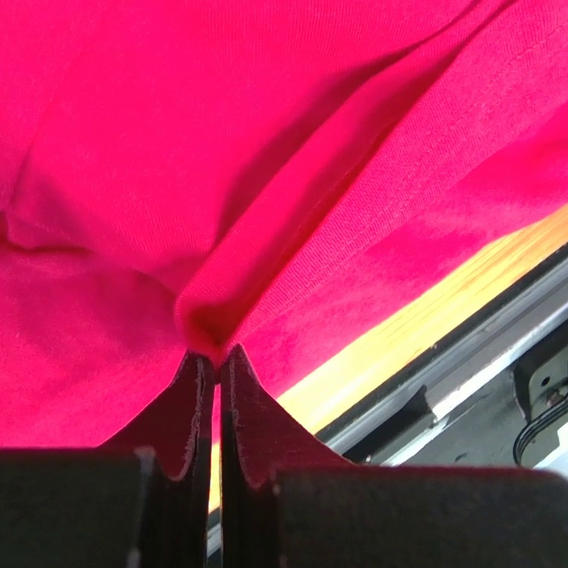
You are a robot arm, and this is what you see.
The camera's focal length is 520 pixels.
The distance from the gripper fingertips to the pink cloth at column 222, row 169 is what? 5.3 cm
